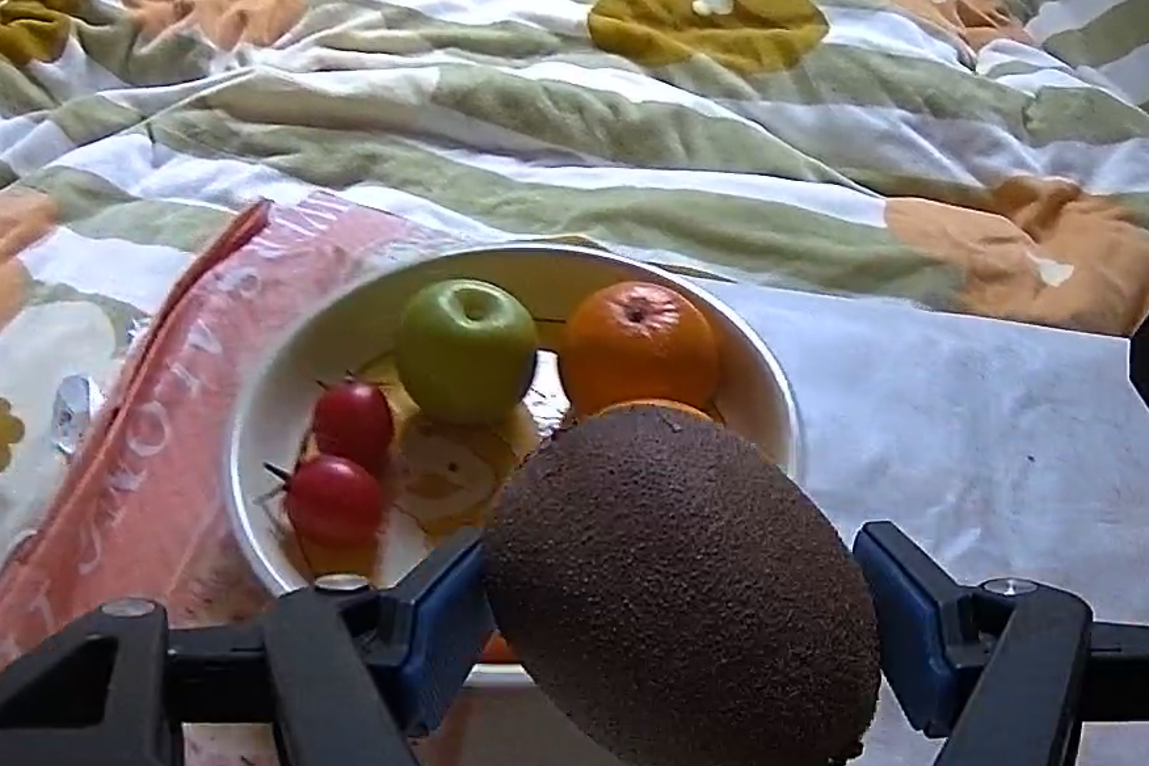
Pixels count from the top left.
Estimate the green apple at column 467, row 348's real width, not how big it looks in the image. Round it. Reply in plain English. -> The span of the green apple at column 467, row 348 from edge to edge is 2 inches.
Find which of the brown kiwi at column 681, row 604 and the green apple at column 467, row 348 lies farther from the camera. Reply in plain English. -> As for the brown kiwi at column 681, row 604 and the green apple at column 467, row 348, the farther away is the green apple.
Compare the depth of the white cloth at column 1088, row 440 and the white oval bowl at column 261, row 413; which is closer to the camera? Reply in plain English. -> Of the white oval bowl at column 261, row 413 and the white cloth at column 1088, row 440, the one nearer the lens is the white oval bowl.
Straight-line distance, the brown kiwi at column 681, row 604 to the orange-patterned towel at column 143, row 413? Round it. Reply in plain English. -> The estimated distance from the orange-patterned towel at column 143, row 413 to the brown kiwi at column 681, row 604 is 12 inches.
